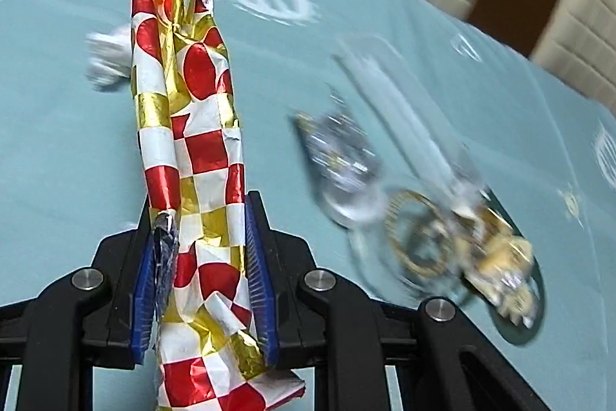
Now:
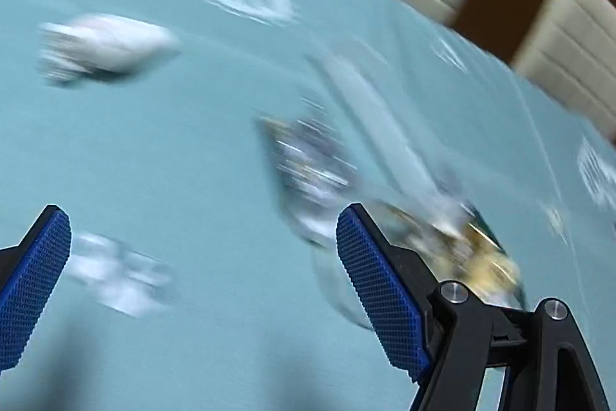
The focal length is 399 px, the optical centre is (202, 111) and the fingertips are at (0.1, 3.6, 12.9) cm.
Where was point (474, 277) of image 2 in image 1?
[491, 257]
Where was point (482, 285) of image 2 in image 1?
[499, 264]
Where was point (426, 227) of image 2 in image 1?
[446, 211]
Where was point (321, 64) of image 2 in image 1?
[344, 61]
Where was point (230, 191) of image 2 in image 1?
[267, 182]
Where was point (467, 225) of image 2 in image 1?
[484, 209]
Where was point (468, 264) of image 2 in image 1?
[486, 245]
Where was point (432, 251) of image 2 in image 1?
[450, 234]
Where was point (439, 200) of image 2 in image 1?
[457, 186]
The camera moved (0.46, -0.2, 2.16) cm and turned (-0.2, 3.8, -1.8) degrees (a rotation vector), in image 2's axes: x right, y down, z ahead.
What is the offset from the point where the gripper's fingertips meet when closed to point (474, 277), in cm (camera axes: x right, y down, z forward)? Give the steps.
Same point in image 1: (491, 257)
Lens distortion: too large to triangulate
Estimated depth: about 18.2 cm
Right of the camera: about 16.3 cm
Down from the camera: about 10.0 cm
From the fingertips = (right, down, depth) - fingertips = (16.3, 10.0, 18.2) - (0.1, 3.6, 12.9) = (16.2, 6.4, 5.3) cm
If I closed now, would that point be between the fingertips? no
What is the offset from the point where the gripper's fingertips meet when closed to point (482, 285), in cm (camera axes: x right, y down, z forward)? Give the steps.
Same point in image 1: (499, 264)
Lens distortion: too large to triangulate
Estimated depth: about 18.0 cm
Right of the camera: about 17.1 cm
Down from the camera: about 10.6 cm
From the fingertips = (right, down, depth) - fingertips = (17.1, 10.6, 18.0) - (0.1, 3.6, 12.9) = (17.0, 7.0, 5.1) cm
If I closed now, would that point be between the fingertips? no
